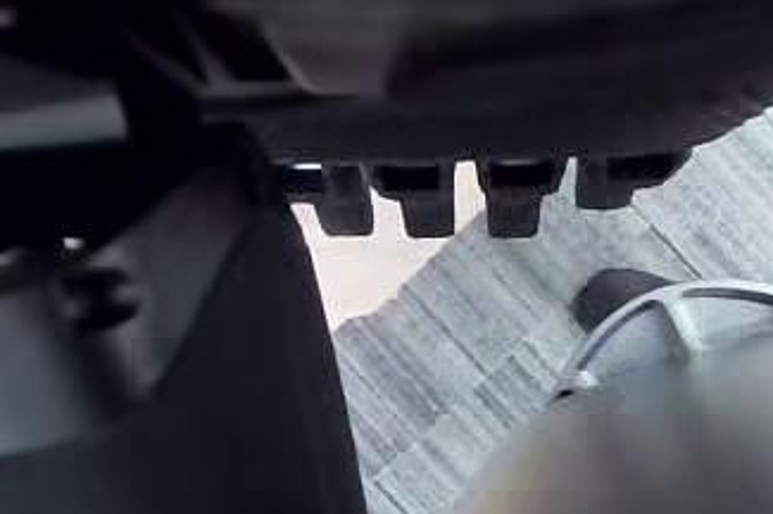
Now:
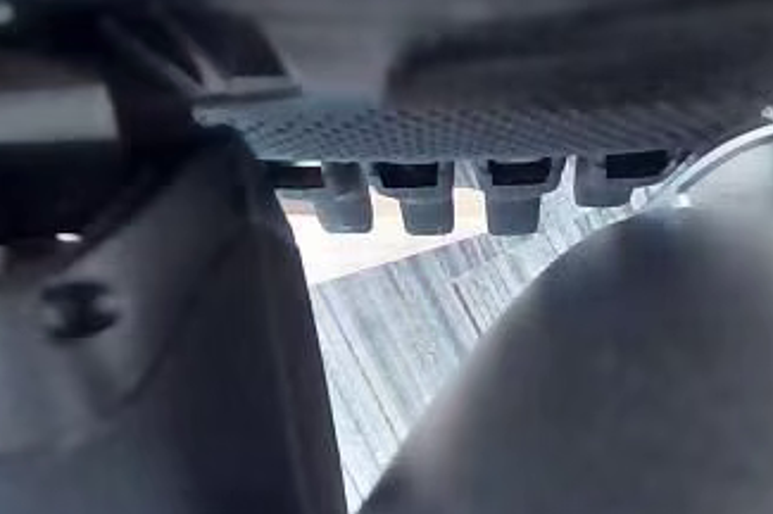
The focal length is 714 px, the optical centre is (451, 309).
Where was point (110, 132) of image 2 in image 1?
on the gripper
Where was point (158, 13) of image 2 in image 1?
on the gripper
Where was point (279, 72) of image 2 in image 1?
on the gripper
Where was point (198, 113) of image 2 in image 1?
on the gripper
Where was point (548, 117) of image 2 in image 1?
on the gripper
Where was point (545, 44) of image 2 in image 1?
on the gripper
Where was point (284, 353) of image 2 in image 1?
on the gripper
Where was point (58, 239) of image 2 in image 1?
on the gripper
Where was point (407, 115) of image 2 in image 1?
on the gripper
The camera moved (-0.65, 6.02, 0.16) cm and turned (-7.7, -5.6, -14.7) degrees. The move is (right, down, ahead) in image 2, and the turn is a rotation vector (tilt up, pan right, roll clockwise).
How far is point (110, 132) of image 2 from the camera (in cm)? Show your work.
In image 1: it moves with the camera, so can't triangulate
Depth ≈ 5.0 cm
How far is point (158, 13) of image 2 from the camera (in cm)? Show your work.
In image 1: it moves with the camera, so can't triangulate
Depth ≈ 5.0 cm
